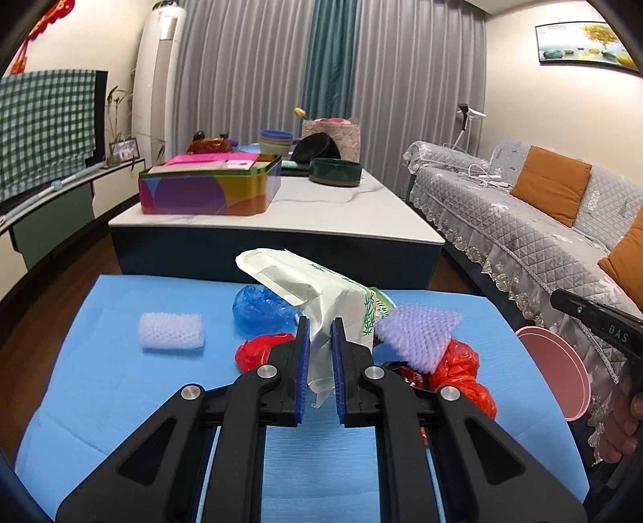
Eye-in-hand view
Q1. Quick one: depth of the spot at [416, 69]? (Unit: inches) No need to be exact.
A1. 63

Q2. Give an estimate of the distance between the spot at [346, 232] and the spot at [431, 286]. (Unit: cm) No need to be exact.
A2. 81

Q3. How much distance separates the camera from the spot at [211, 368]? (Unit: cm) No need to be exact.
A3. 24

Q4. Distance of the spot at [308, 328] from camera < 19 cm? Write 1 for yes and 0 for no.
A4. 1

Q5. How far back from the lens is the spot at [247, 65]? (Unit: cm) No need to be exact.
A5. 154

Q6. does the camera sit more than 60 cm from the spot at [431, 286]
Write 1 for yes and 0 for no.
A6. 1

